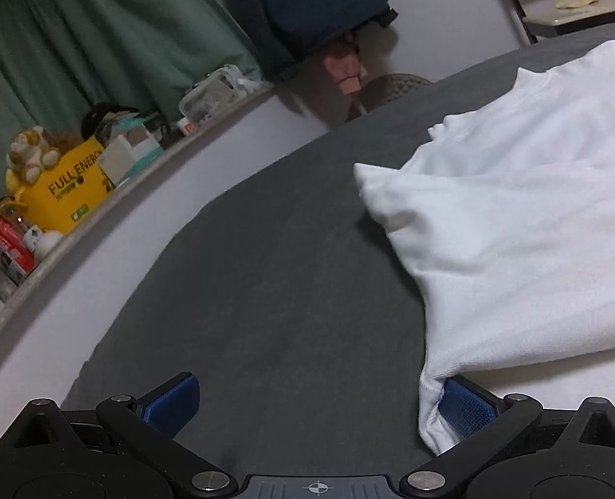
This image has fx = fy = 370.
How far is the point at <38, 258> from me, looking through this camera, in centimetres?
It's about 50.4 centimetres away.

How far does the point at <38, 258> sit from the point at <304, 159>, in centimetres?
Roughly 48.2 centimetres in a straight line.

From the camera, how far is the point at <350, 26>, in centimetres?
Roughly 111.3 centimetres from the viewpoint.

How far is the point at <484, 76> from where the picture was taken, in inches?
It's roughly 16.5 inches from the lens.

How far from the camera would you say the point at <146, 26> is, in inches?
The point at <146, 26> sits about 43.1 inches away.

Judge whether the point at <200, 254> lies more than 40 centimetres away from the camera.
Yep

